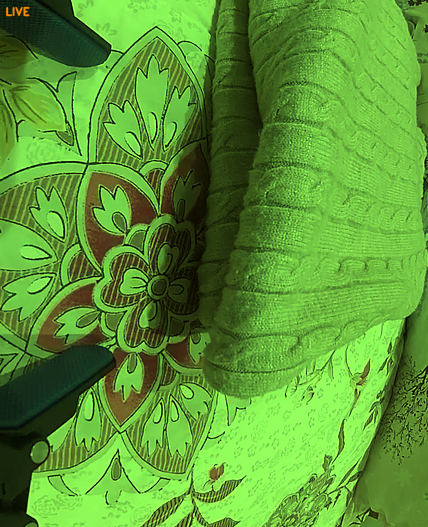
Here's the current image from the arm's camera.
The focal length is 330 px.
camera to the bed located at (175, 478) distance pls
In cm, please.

13.4 centimeters

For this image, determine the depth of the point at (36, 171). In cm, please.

8.8 centimeters

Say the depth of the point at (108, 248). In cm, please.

10.6 centimeters

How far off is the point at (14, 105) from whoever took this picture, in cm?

7.9 centimeters

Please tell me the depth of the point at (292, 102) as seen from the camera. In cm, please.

9.0 centimeters

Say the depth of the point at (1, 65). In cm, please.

7.4 centimeters

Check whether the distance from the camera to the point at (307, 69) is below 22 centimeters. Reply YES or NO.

YES

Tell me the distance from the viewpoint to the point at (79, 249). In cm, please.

10.0 centimeters

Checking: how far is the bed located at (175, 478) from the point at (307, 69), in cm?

17.5 centimeters

